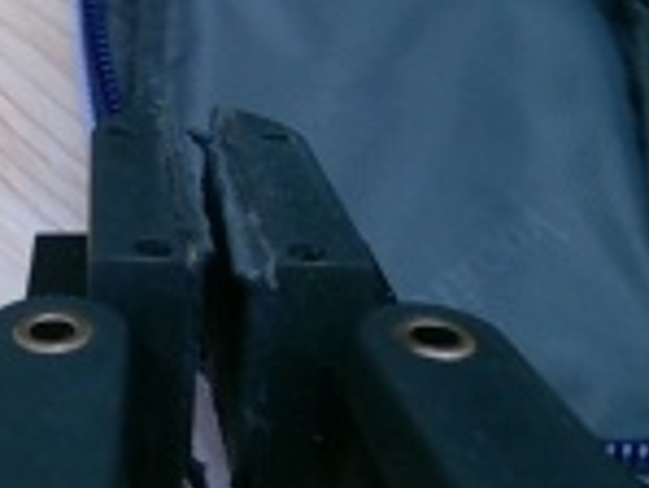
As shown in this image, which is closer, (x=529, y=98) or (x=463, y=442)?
(x=463, y=442)

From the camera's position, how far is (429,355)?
0.245ft

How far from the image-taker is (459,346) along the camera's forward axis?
0.077 metres

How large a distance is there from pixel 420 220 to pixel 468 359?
0.098m

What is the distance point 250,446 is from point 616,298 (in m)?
0.096

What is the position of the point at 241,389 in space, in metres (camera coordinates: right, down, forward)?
(-0.007, 0.012, 0.082)

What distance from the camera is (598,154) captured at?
18.3 centimetres

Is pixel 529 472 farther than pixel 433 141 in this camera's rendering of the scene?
No

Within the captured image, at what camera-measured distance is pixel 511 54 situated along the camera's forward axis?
193 millimetres

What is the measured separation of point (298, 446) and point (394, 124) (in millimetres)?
107

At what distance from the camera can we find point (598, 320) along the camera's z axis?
0.524 ft

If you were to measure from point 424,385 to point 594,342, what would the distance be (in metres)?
0.091

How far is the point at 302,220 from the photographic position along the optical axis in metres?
0.087

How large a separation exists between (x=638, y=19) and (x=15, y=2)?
0.126 meters

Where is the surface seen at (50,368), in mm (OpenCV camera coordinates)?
(-20, 9, 67)

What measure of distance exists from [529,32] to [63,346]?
0.148 metres

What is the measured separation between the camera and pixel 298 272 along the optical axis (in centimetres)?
7.9

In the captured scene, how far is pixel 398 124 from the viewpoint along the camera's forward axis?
18.1 cm

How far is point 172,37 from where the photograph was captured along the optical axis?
18.1cm

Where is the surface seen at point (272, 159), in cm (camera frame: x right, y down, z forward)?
(-0.6, -0.9, 9.9)
